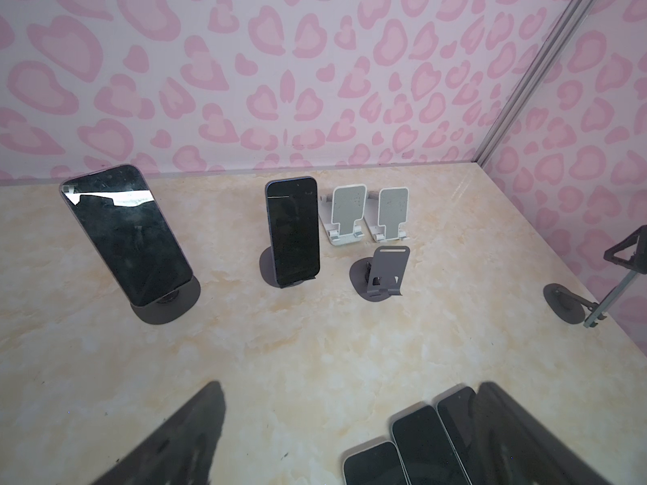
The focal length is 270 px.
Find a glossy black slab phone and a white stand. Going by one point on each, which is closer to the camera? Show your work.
Glossy black slab phone: at (430, 462), depth ~ 33.8 cm
White stand: at (341, 206), depth ~ 47.8 cm
Depths: 33.8 < 47.8
Closer: glossy black slab phone
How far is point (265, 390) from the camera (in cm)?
34.9
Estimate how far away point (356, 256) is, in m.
0.51
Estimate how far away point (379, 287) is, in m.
0.44
